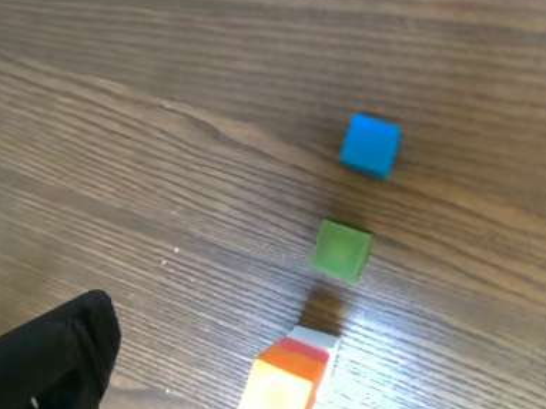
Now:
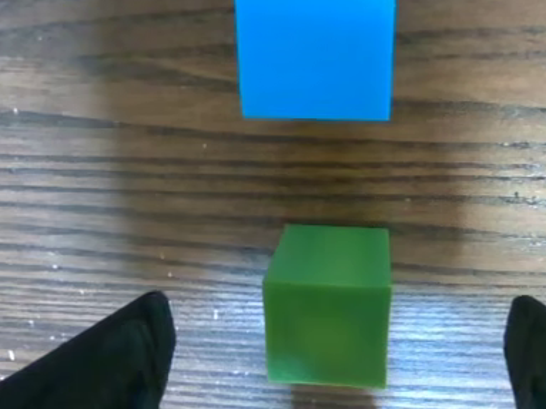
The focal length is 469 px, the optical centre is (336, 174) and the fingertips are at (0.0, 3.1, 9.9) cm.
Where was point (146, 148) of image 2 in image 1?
[287, 172]
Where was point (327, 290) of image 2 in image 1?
[344, 230]
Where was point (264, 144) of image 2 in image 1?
[335, 184]
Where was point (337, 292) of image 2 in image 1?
[348, 232]
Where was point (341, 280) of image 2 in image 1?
[350, 232]
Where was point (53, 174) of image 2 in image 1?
[244, 171]
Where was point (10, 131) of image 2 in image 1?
[237, 150]
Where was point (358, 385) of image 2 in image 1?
[343, 279]
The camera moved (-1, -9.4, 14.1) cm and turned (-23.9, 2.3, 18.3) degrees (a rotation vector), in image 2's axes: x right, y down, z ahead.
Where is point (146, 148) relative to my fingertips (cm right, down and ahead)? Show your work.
In image 1: (287, 172)
Lens distortion: small
Corrected for the turn = (287, 172) rotated by (23.9, -2.3, -18.3) degrees = (232, -12)
Disparity in y = -12 - 148 = -160 px
Pixels from centre = -12 - 174 = -186 px
Depth = (focal length * move down - pixels from centre * move ahead) / disparity = (469 * (-9.4) - (-186) * 14.1) / (-160) = (-4408.6 - (-2622.6)) / (-160) = -1786 / (-160) = 11.2 cm
Right of the camera = (x - centre x) * depth / focal length = (146 - 336) * 11.2 / 469 = -4.5 cm
Down from the camera = (y - centre y) * depth / focal length = (148 - 174) * 11.2 / 469 = -0.6 cm
Offset = (right, down, depth) - fingertips = (-4.5, -0.6, 11.2) - (0.0, 3.1, 9.9) = (-4.5, -3.7, 1.3) cm
Would the fingertips close on that exact spot? no
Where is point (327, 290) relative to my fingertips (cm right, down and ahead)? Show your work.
In image 1: (344, 230)
Lens distortion: small
Corrected for the turn = (344, 230) rotated by (23.9, -2.3, -18.3) degrees = (311, 31)
Disparity in y = 31 - 290 = -259 px
Pixels from centre = 31 - 174 = -143 px
Depth = (focal length * move down - pixels from centre * move ahead) / disparity = (469 * (-9.4) - (-143) * 14.1) / (-259) = (-4408.6 - (-2016.3)) / (-259) = -2392.3 / (-259) = 9.2 cm
Right of the camera = (x - centre x) * depth / focal length = (327 - 336) * 9.2 / 469 = -0.2 cm
Down from the camera = (y - centre y) * depth / focal length = (290 - 174) * 9.2 / 469 = 2.3 cm
Offset = (right, down, depth) - fingertips = (-0.2, 2.3, 9.2) - (0.0, 3.1, 9.9) = (-0.2, -0.8, -0.7) cm
Would the fingertips close on that exact spot? maybe
